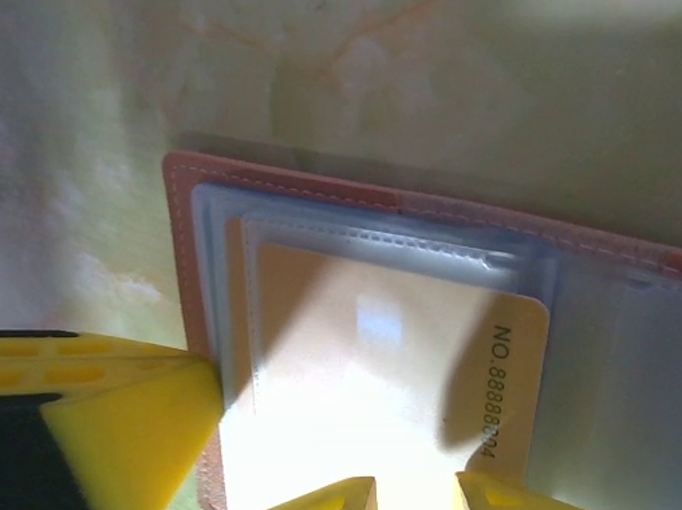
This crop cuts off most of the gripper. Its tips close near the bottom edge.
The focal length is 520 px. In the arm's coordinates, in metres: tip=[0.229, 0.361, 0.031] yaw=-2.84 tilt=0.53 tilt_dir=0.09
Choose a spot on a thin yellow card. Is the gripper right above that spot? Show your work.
Thin yellow card: at (378, 362)
Spot straight below the gripper: (448, 461)
Offset right in the picture ≈ -0.014 m
Offset up in the picture ≈ 0.020 m
Picture right, in the arm's axes = (cos(yaw), sin(yaw)) = (cos(-2.84), sin(-2.84)) = (-0.955, -0.297)
Picture up, in the arm's axes = (-sin(yaw), cos(yaw)) = (0.297, -0.955)
Move = offset right × picture right + offset up × picture up = -0.014 × (-0.955, -0.297) + 0.020 × (0.297, -0.955) = (0.019, -0.015) m
Goal = tip + move = (0.229, 0.361) + (0.019, -0.015) = (0.248, 0.346) m
Length of the move = √(0.019² + (-0.015)²) = 0.024 m
Lined up (within 0.02 m)? 0.024 ≥ 0.02, so no
